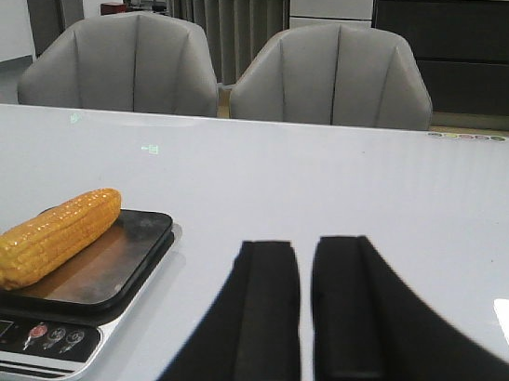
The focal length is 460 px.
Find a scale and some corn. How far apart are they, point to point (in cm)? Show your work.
Scale: pixel (59, 321), depth ~ 34.4 cm
Corn: pixel (38, 245), depth ~ 35.6 cm
Gap across the image ~ 5.8 cm
Depth gap = 35.6 - 34.4 = 1.2 cm
Total distance = sqrt(gap across the image**2 + depth gap**2) = sqrt(5.8**2 + 1.2**2) = 5.9 cm
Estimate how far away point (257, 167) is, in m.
0.69
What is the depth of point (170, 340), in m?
0.36
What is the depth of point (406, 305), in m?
0.09
